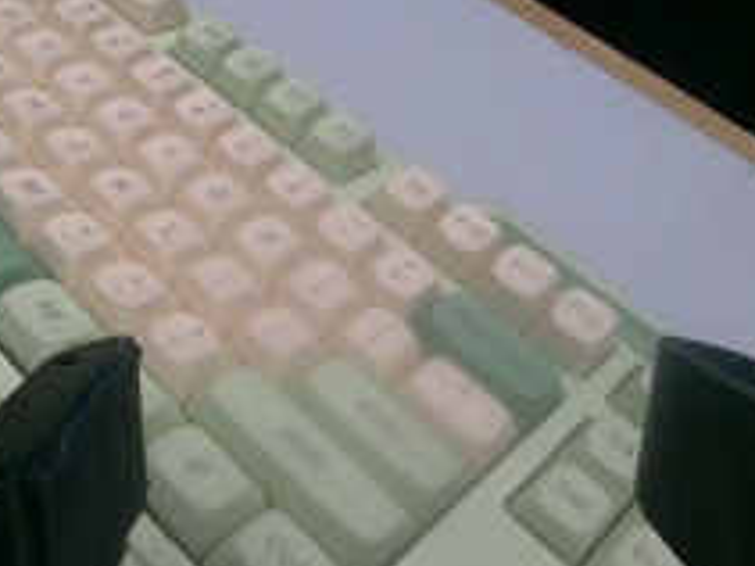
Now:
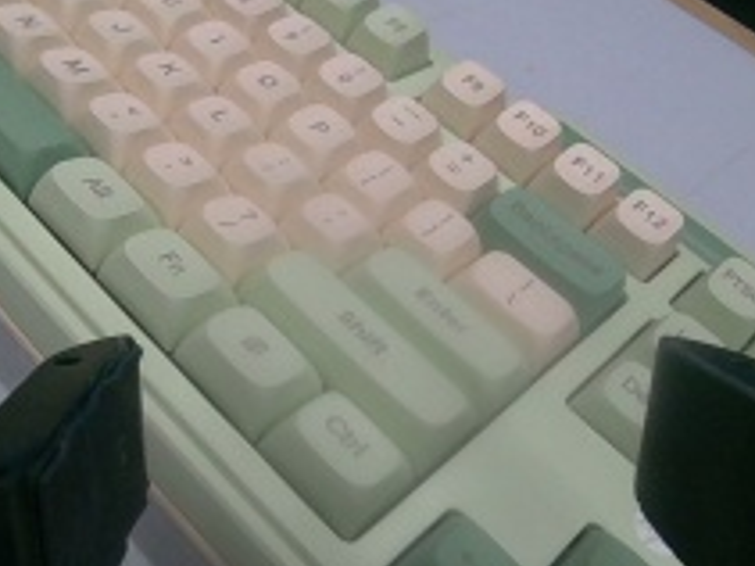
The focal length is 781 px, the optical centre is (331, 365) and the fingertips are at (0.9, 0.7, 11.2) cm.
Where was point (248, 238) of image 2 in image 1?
[195, 355]
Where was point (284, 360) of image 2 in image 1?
[226, 479]
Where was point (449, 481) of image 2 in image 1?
out of view
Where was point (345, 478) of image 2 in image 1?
out of view
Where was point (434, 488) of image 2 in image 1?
out of view
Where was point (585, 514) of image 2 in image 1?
out of view
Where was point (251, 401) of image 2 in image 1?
[194, 523]
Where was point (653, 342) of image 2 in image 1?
[587, 443]
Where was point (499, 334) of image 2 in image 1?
[437, 443]
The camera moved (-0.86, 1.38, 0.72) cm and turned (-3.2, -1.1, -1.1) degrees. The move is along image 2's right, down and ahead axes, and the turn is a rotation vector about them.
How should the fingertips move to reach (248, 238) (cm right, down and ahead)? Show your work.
Same point in image 1: (195, 355)
Lens distortion: small
Corrected for the turn = (195, 355) rotated by (3.2, 1.1, 1.1) degrees = (211, 309)
Disparity in y = 309 - 238 = 71 px
Pixels from centre = 309 - 365 = -56 px
Depth = (focal length · move down - pixels from centre · move ahead) / disparity = (781 · 1.38 - (-56) · 0.72) / 71 = (1077.78 - (-40.32)) / 71 = 1118.1 / 71 = 15.7 cm
Right of the camera = (x - centre x) · depth / focal length = (248 - 331) · 15.7 / 781 = -1.7 cm
Down from the camera = (y - centre y) · depth / focal length = (238 - 365) · 15.7 / 781 = -2.6 cm
Offset = (right, down, depth) - fingertips = (-1.7, -2.6, 15.7) - (0.9, 0.7, 11.2) = (-2.6, -3.3, 4.5) cm
Is that point where the fingertips would close? no
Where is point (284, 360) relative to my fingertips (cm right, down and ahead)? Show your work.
Same point in image 1: (226, 479)
Lens distortion: small
Corrected for the turn = (226, 479) rotated by (3.2, 1.1, 1.1) degrees = (240, 433)
Disparity in y = 433 - 360 = 73 px
Pixels from centre = 433 - 365 = 68 px
Depth = (focal length · move down - pixels from centre · move ahead) / disparity = (781 · 1.38 - 68 · 0.72) / 73 = (1077.78 - 48.96) / 73 = 1028.82 / 73 = 14.1 cm
Right of the camera = (x - centre x) · depth / focal length = (284 - 331) · 14.1 / 781 = -0.8 cm
Down from the camera = (y - centre y) · depth / focal length = (360 - 365) · 14.1 / 781 = -0.1 cm
Offset = (right, down, depth) - fingertips = (-0.8, -0.1, 14.1) - (0.9, 0.7, 11.2) = (-1.7, -0.8, 2.9) cm
Is that point where the fingertips would close? no
